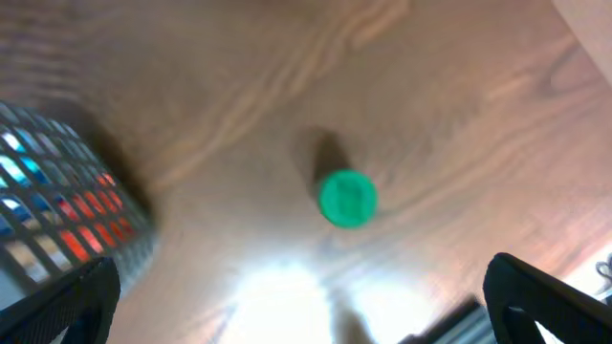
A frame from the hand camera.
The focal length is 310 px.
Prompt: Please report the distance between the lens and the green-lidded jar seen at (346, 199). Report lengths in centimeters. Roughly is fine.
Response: 34

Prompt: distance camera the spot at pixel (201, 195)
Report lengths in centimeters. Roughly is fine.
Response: 42

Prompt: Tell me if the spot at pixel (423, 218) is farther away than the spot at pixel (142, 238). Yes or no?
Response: Yes

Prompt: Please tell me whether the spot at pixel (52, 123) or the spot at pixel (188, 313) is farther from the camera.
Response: spot at pixel (188, 313)

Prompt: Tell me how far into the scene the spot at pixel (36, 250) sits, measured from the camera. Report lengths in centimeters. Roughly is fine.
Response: 20

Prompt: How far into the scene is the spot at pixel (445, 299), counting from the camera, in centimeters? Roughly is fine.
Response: 44

